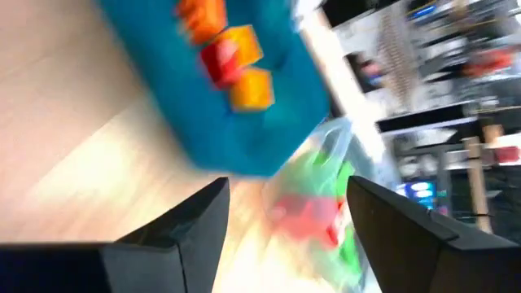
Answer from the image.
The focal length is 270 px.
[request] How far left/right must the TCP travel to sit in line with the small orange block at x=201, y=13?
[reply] 2.1 inches left
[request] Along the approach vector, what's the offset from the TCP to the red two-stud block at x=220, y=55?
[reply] 4.9 inches
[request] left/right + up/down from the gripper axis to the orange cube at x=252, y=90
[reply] 0.6 inches left, then 0.8 inches up
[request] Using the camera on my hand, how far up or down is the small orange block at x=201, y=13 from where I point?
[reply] 3.1 inches up
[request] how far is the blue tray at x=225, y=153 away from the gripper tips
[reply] 3.3 inches
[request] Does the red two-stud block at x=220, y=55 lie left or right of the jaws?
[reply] Left
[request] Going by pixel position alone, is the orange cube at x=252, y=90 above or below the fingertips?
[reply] Above
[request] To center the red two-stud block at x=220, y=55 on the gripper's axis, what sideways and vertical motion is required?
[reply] 1.6 inches left, then 1.9 inches up
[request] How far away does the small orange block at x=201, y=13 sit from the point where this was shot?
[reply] 7.8 inches
